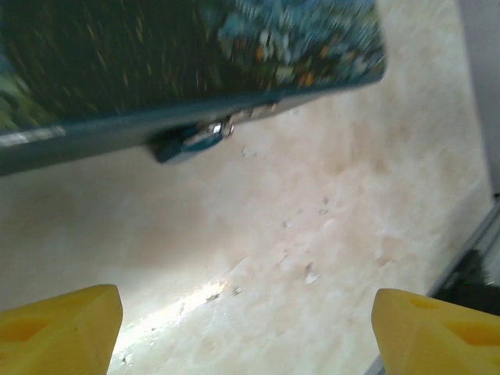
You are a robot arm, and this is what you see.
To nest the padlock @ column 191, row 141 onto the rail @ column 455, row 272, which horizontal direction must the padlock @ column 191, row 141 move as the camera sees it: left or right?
Right
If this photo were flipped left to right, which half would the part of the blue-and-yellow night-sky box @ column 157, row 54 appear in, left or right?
Right
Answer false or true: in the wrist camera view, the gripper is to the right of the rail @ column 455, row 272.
False
